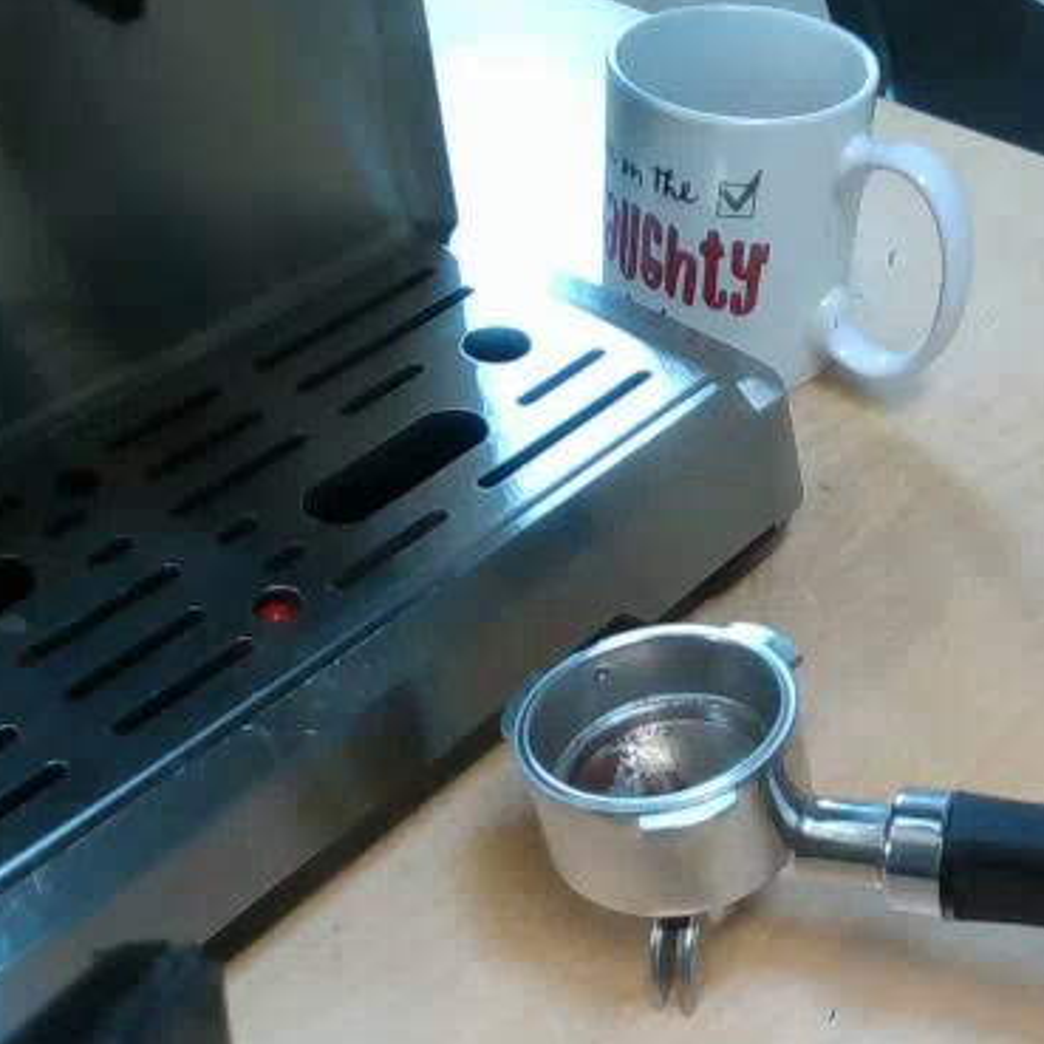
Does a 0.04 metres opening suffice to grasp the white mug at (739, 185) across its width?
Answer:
no
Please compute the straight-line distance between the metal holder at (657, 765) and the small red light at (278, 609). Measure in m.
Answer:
0.093 metres
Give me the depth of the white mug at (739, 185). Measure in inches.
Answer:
19.5 inches
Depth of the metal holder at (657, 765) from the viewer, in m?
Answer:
0.377 metres
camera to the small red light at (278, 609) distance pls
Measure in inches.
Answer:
15.2 inches
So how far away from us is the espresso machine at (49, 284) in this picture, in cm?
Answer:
41.2 centimetres
